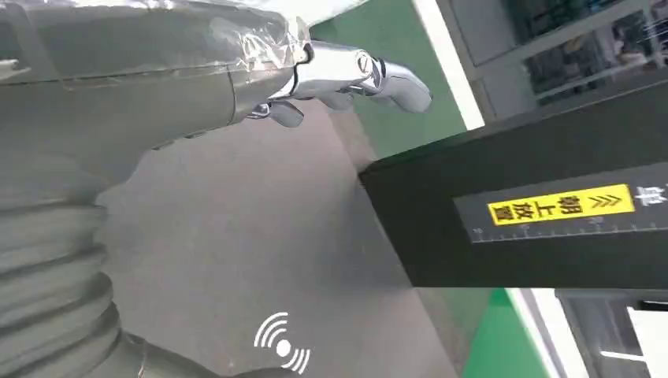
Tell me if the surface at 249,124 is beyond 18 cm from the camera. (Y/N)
Y

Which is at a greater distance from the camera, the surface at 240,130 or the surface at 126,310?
Looks like the surface at 240,130.

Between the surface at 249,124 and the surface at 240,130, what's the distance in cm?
About 1.1 cm.

